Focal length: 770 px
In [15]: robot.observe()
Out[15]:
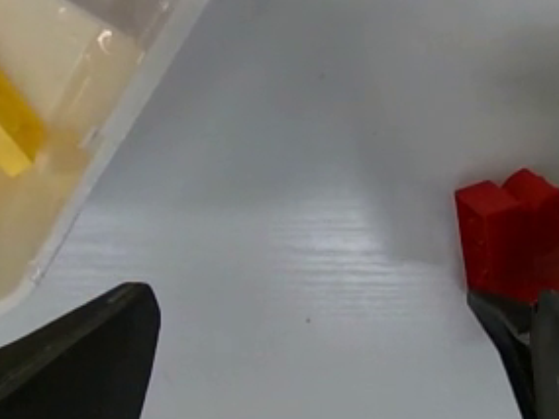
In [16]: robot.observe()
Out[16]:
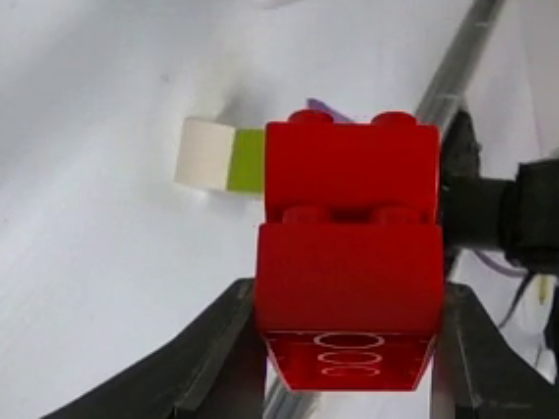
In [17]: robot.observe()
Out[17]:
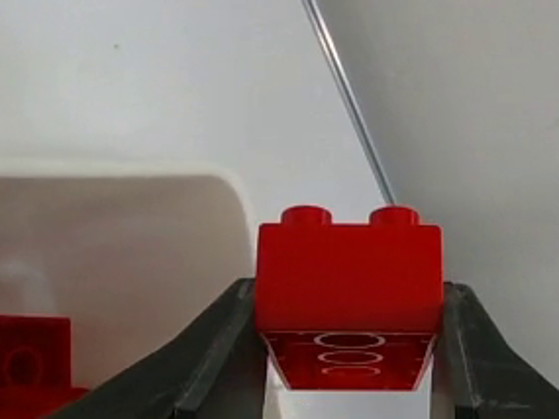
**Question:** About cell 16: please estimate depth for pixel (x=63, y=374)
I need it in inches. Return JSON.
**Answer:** {"answer_in": 13}

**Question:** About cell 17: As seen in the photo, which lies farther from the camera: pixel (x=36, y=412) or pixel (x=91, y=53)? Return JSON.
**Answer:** {"answer": "pixel (x=91, y=53)"}

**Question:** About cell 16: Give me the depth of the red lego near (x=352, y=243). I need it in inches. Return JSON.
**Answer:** {"answer_in": 5}

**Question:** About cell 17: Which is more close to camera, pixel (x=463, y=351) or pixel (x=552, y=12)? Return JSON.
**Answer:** {"answer": "pixel (x=463, y=351)"}

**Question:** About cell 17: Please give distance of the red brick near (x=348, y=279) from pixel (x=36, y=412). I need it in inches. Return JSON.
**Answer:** {"answer_in": 5}

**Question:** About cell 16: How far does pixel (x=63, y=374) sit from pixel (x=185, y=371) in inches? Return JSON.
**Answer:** {"answer_in": 10}

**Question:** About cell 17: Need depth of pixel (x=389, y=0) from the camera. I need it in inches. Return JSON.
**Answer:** {"answer_in": 20}

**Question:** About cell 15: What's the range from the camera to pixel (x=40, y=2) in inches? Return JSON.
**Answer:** {"answer_in": 11}

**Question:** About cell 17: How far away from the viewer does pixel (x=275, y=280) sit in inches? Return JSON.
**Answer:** {"answer_in": 5}

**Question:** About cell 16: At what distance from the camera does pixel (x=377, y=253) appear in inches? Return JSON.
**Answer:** {"answer_in": 5}

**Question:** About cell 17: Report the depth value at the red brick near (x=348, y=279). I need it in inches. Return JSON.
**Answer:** {"answer_in": 5}

